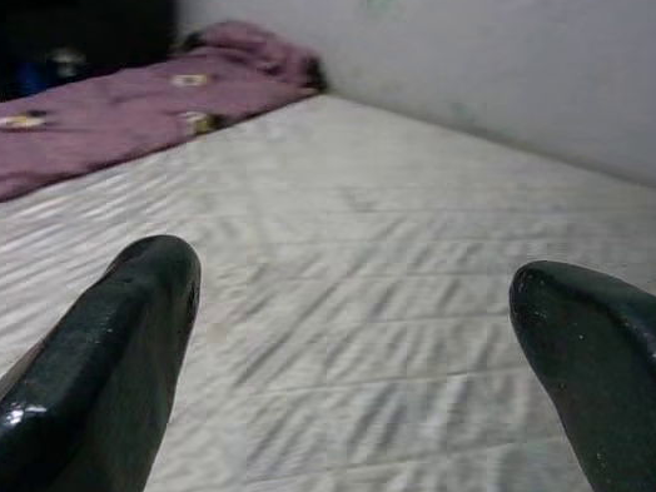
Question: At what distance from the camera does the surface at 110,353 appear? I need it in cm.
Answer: 6.3 centimetres

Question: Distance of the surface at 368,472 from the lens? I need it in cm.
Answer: 47.2 centimetres

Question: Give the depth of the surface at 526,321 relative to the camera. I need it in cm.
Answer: 9.8 centimetres

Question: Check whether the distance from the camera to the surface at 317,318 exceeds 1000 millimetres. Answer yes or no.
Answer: No

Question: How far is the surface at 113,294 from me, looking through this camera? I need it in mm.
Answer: 73 millimetres

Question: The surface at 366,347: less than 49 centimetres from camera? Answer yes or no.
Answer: No

